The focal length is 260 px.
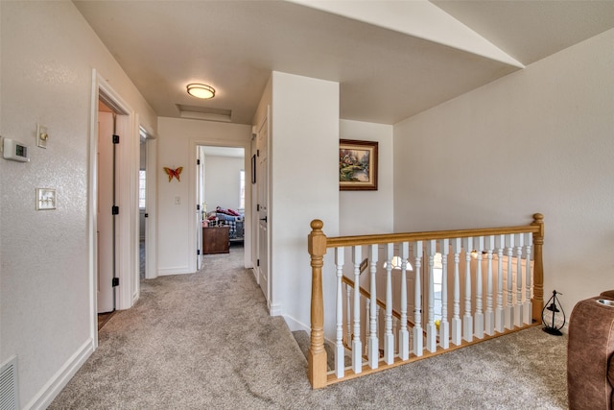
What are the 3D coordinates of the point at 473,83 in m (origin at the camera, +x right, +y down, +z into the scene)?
(1.75, -1.28, 2.69)

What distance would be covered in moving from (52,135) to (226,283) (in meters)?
2.43

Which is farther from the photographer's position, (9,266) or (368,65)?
(368,65)

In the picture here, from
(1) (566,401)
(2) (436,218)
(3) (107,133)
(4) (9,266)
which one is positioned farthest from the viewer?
(2) (436,218)

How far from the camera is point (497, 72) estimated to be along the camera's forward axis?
245 centimetres

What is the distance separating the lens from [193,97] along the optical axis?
305 centimetres

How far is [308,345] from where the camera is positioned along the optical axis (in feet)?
7.38

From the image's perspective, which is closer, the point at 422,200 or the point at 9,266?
the point at 9,266

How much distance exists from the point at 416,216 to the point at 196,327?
310 centimetres

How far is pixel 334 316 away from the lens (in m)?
2.75

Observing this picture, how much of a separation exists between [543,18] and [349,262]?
314cm

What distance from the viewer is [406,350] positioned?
1.71 metres

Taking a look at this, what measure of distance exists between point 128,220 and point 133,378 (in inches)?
60.3

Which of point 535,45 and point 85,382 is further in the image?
point 535,45

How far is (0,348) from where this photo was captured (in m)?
1.10

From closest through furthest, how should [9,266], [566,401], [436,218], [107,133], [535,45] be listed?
[9,266]
[566,401]
[535,45]
[107,133]
[436,218]

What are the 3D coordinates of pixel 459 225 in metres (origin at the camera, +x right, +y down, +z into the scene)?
(1.82, 0.24, 3.06)

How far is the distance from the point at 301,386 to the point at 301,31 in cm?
235

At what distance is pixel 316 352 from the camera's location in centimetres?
149

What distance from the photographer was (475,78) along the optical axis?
2.58 metres

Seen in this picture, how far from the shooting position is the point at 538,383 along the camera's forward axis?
1.54 metres

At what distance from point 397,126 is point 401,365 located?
3458 mm

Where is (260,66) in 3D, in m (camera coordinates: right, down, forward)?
(-0.43, -1.27, 2.35)
